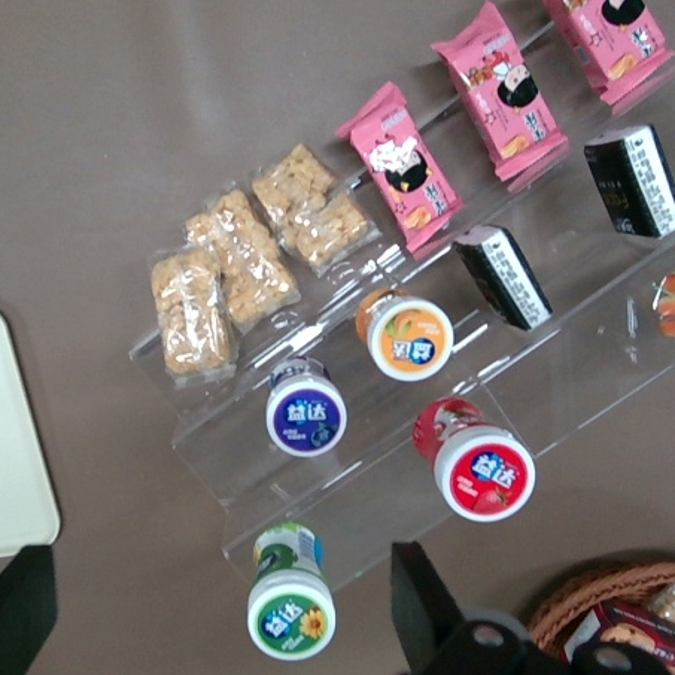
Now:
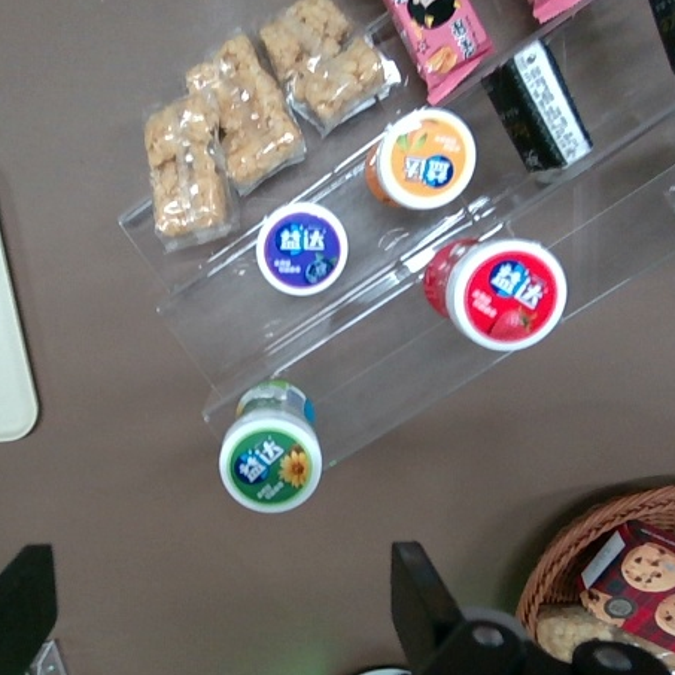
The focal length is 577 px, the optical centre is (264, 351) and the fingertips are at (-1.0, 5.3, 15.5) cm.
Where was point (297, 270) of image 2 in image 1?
[303, 437]
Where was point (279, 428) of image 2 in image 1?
[298, 592]
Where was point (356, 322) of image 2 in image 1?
[358, 475]
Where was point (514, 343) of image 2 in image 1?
[494, 515]
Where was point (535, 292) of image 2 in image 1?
[509, 475]
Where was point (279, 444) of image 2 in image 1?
[299, 605]
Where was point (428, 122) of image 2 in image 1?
[411, 311]
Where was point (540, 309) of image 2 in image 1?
[514, 488]
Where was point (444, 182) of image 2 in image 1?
[427, 359]
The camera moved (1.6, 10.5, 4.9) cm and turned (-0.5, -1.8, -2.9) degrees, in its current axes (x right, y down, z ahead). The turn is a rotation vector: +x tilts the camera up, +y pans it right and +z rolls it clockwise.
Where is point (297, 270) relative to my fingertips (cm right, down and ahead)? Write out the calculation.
In image 1: (303, 437)
Lens distortion: small
Corrected for the turn = (303, 437) rotated by (0.5, 1.8, 2.9) degrees = (317, 434)
Parallax in y = 434 - 270 = 164 px
Pixels from centre = 434 - 351 = 83 px
Depth = (focal length × move down - pixels from centre × move ahead) / parallax = (577 × 10.5 - 83 × 4.9) / 164 = (6058.5 - 406.7) / 164 = 5651.8 / 164 = 34.5 cm
Right of the camera = (x - centre x) × depth / focal length = (297 - 264) × 34.5 / 577 = 2.0 cm
Down from the camera = (y - centre y) × depth / focal length = (270 - 351) × 34.5 / 577 = -4.8 cm
Offset = (right, down, depth) - fingertips = (2.0, -4.8, 34.5) - (-1.0, 5.3, 15.5) = (3.0, -10.1, 19.0) cm
Between the fingers? no
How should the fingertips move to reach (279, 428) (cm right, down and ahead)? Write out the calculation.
In image 1: (298, 592)
Lens distortion: small
Corrected for the turn = (298, 592) rotated by (0.5, 1.8, 2.9) degrees = (304, 588)
Parallax in y = 588 - 428 = 160 px
Pixels from centre = 588 - 351 = 237 px
Depth = (focal length × move down - pixels from centre × move ahead) / parallax = (577 × 10.5 - 237 × 4.9) / 160 = (6058.5 - 1161.3) / 160 = 4897.2 / 160 = 30.6 cm
Right of the camera = (x - centre x) × depth / focal length = (279 - 264) × 30.6 / 577 = 0.8 cm
Down from the camera = (y - centre y) × depth / focal length = (428 - 351) × 30.6 / 577 = 4.1 cm
Offset = (right, down, depth) - fingertips = (0.8, 4.1, 30.6) - (-1.0, 5.3, 15.5) = (1.8, -1.2, 15.1) cm
Between the fingers? no
